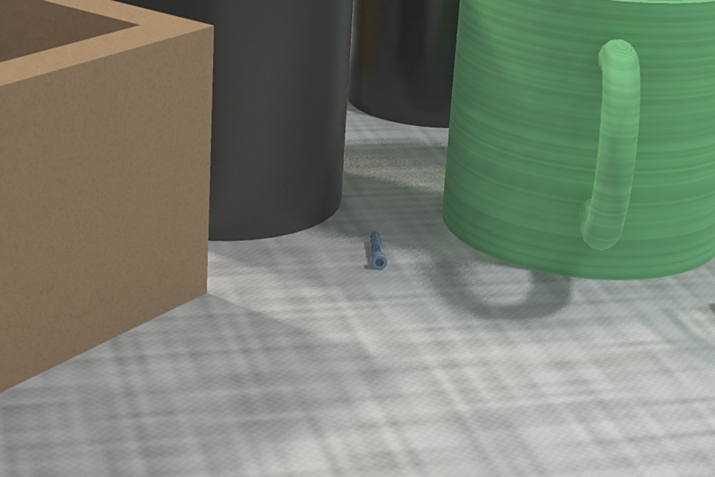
The camera sees the mug near (553, 136) at a depth of 0.452 m.
The camera's distance to point (442, 21) comes out to 0.571 m.
When point (510, 182) and point (413, 118) are compared by distance to the camera, the closer is point (510, 182).
The depth of the bolt near (377, 252) is 0.462 m.
